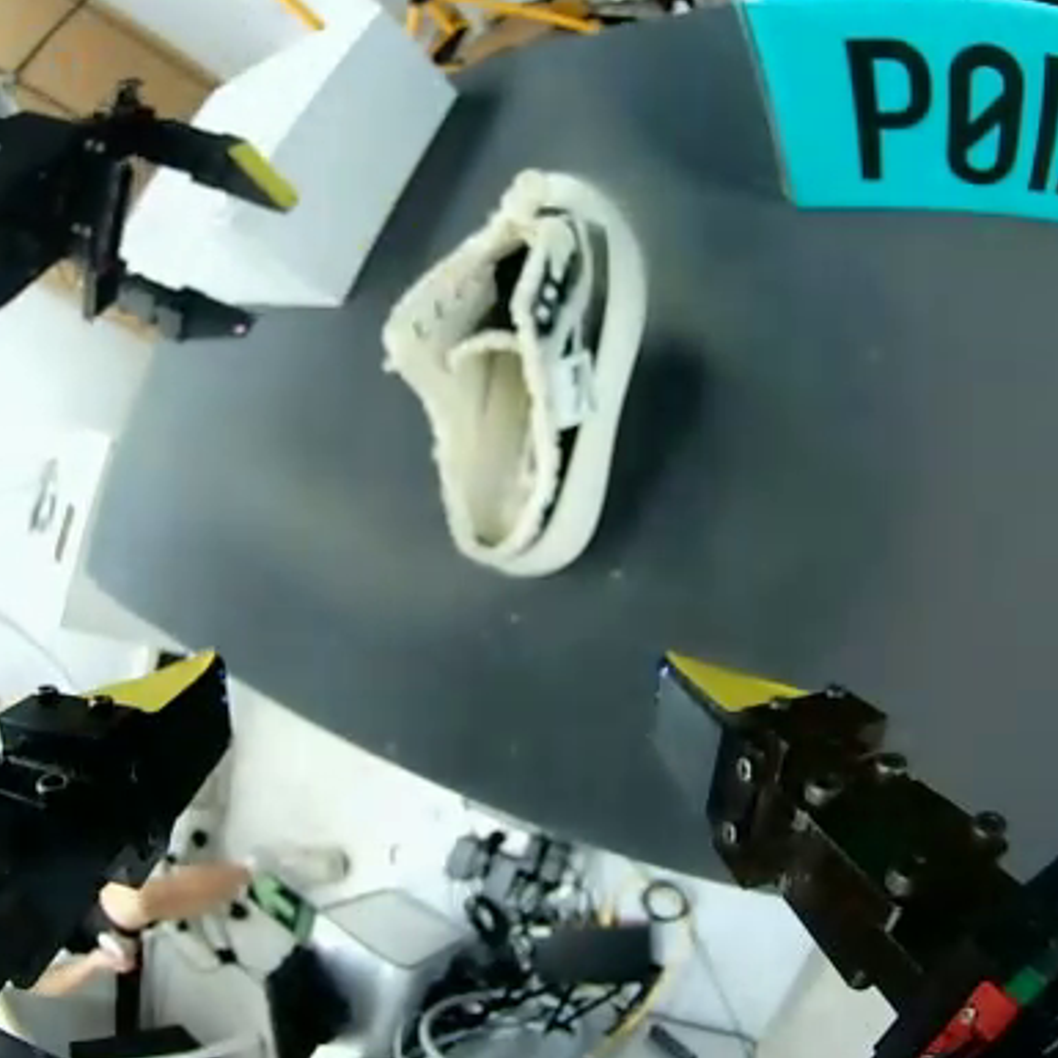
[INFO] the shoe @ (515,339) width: 140 mm
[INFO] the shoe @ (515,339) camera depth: 284 mm
